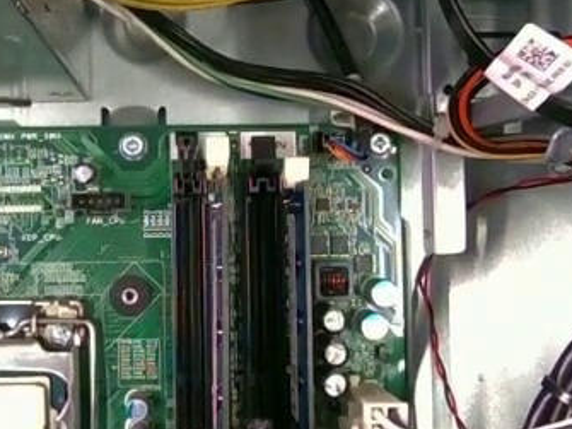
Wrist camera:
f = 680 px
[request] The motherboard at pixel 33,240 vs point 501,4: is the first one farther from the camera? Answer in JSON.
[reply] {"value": false}
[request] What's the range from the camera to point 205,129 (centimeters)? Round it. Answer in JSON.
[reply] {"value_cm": 20}
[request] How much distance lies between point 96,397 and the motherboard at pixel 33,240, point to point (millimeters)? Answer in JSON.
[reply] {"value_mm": 49}
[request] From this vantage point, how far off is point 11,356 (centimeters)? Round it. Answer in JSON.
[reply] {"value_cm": 18}
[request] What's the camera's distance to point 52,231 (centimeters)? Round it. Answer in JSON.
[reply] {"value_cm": 19}
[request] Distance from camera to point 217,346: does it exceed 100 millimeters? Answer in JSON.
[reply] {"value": true}
